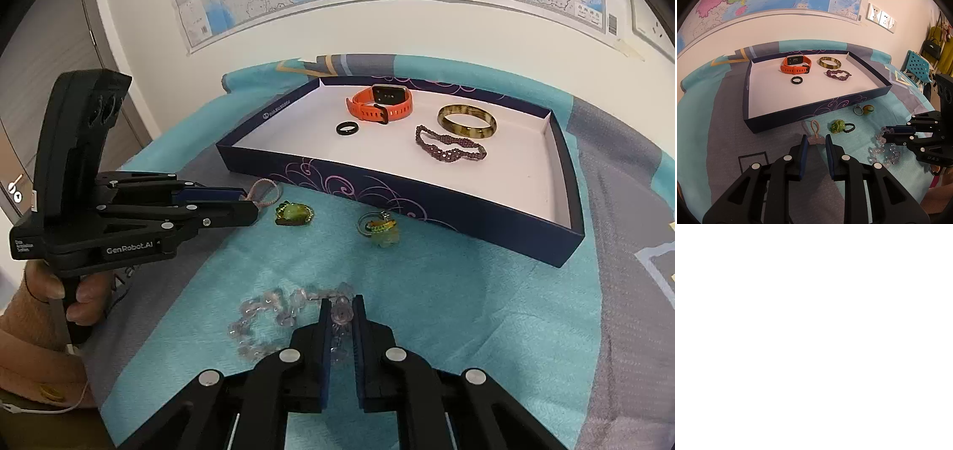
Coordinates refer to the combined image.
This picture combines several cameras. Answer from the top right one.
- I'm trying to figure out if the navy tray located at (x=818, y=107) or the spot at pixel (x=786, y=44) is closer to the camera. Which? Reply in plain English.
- The navy tray located at (x=818, y=107), by the look of it.
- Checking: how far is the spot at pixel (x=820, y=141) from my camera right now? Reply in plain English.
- 13.0 cm.
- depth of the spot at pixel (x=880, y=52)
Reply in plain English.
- I'd estimate 42.5 cm.
